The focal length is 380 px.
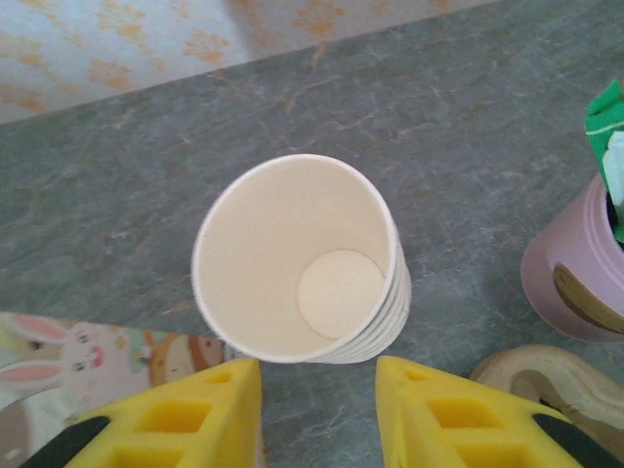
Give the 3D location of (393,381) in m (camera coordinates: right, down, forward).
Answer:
(0.015, 0.030, 0.075)

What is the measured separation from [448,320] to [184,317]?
260 millimetres

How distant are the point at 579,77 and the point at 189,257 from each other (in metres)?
0.447

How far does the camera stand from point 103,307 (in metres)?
0.423

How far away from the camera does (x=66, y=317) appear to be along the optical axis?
431 millimetres

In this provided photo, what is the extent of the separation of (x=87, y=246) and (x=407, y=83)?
423 millimetres

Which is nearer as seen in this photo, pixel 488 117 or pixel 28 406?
pixel 28 406

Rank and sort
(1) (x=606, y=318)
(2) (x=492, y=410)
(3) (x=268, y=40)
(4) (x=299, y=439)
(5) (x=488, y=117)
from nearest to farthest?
(2) (x=492, y=410) < (1) (x=606, y=318) < (4) (x=299, y=439) < (5) (x=488, y=117) < (3) (x=268, y=40)

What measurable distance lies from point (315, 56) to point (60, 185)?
37.6 cm

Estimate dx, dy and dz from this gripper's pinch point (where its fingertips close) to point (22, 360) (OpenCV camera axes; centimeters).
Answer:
(-11.4, 1.5, 5.4)

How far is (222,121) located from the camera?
1.553 feet

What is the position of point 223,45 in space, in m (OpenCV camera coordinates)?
(-0.115, -0.231, 0.472)

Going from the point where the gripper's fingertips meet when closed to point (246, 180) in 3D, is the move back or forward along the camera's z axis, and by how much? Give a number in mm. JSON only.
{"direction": "forward", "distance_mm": 83}

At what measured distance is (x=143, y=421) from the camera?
2.53 inches

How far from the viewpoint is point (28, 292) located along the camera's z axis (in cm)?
45.5

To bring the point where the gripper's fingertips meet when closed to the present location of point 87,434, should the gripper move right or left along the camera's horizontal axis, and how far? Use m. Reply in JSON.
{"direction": "left", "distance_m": 0.036}

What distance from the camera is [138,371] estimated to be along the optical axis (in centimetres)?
20.6

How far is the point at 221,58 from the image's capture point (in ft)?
1.615

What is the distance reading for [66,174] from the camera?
508 mm

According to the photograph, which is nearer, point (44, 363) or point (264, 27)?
point (44, 363)

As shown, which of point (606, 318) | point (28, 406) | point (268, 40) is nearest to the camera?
point (28, 406)

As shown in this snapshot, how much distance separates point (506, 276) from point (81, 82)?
572mm

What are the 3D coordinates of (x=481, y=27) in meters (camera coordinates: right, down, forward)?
(0.188, -0.231, 0.430)

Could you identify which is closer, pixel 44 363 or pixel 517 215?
pixel 44 363

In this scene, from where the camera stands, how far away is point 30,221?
49.5cm

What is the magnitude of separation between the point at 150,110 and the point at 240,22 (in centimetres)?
17.0

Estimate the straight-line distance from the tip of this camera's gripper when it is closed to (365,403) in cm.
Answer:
26.3
